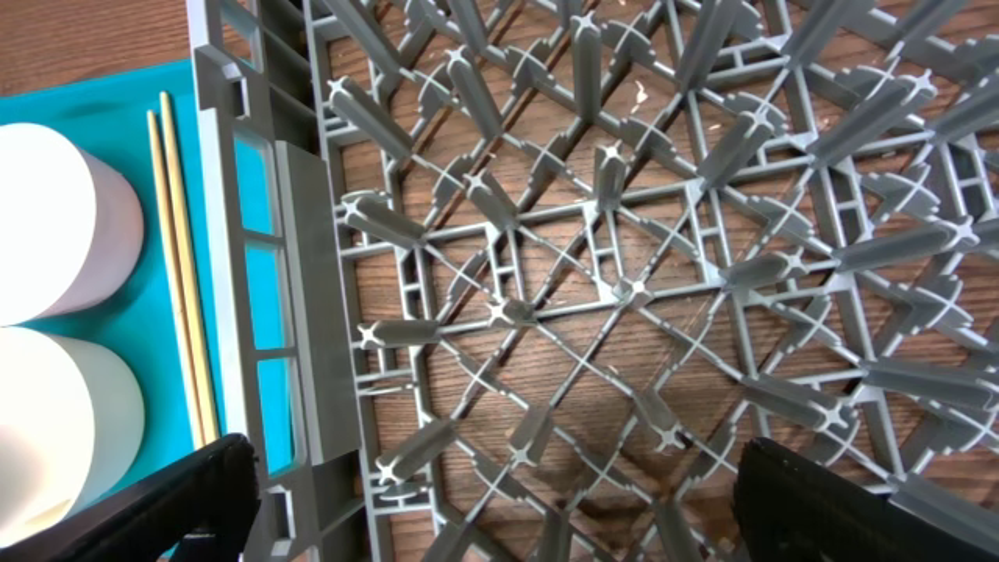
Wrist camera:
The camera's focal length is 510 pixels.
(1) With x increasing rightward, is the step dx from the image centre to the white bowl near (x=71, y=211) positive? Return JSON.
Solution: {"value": "no"}
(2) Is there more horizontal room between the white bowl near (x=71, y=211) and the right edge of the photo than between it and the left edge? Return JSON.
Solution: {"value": "yes"}
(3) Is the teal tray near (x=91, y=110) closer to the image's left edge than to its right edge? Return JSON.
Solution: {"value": "yes"}
